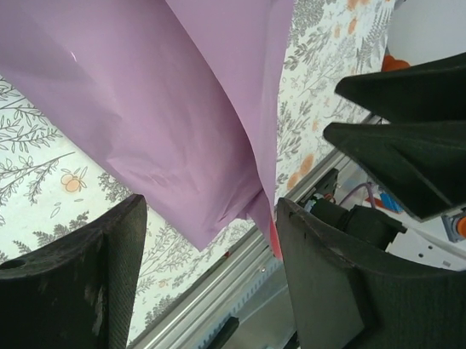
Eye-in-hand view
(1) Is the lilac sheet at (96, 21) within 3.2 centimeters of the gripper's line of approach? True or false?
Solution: False
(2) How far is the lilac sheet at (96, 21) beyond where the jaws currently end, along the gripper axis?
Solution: Around 9.9 centimeters forward.
